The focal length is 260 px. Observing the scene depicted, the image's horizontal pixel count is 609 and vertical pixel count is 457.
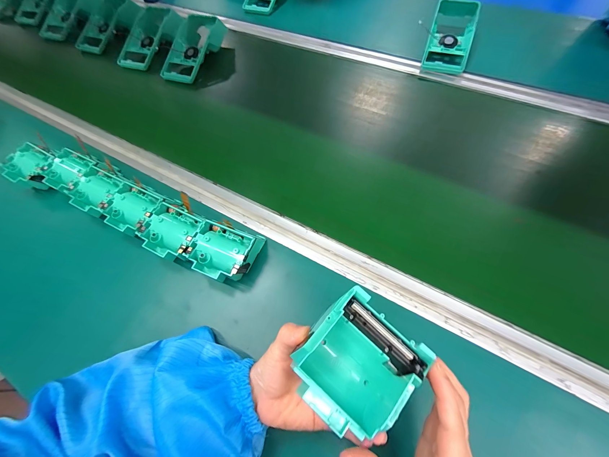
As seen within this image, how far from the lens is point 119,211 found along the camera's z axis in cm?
36.9

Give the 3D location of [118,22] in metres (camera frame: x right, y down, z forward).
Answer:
(-0.458, -0.506, 0.644)

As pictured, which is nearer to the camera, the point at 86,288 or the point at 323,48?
the point at 323,48

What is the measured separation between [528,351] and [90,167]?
2.074ft

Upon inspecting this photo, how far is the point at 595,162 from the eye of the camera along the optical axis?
0.60m

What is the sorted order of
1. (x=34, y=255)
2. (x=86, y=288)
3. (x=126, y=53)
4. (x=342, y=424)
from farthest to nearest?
(x=86, y=288), (x=34, y=255), (x=126, y=53), (x=342, y=424)

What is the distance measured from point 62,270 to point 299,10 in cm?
106.8

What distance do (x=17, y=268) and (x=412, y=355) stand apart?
3.374 feet

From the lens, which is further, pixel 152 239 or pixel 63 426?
pixel 152 239

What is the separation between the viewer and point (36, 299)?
0.81 meters

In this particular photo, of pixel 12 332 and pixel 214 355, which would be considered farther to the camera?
pixel 12 332

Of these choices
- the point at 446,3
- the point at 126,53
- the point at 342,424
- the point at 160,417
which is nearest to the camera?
the point at 342,424

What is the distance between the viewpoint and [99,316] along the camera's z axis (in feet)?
3.16

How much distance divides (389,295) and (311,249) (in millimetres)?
115

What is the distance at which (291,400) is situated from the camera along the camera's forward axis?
0.23m

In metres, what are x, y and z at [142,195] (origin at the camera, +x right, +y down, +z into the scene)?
(-0.234, -0.048, 0.377)

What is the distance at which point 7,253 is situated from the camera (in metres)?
0.68

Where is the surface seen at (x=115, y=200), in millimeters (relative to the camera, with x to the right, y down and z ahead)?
(-269, -40, 373)

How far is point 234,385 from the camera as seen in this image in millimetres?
232

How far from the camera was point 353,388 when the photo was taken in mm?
195

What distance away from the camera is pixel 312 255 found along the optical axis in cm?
35.7

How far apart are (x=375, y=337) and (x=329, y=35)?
92.8cm

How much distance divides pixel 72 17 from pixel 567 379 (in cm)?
119.3
